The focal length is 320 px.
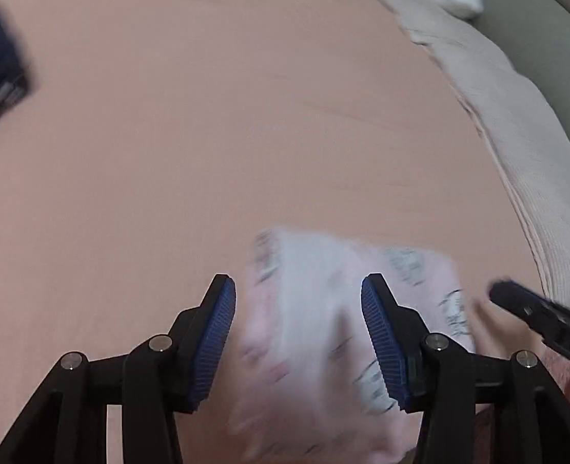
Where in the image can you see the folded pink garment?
(329, 337)

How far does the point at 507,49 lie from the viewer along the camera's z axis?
73.4 centimetres

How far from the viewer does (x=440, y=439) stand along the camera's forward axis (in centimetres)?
4.9

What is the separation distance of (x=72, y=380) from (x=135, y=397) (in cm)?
2.1

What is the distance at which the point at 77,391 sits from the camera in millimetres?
59

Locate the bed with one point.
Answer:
[201,115]

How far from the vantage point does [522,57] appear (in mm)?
695

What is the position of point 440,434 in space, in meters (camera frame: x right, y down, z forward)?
(0.031, 0.043, 0.050)

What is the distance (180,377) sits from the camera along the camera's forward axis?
0.07 meters

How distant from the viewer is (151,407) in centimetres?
5.8

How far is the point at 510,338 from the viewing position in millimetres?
269

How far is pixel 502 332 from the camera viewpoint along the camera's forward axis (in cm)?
27.6

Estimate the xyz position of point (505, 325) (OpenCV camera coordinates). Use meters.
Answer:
(0.242, 0.111, 0.281)
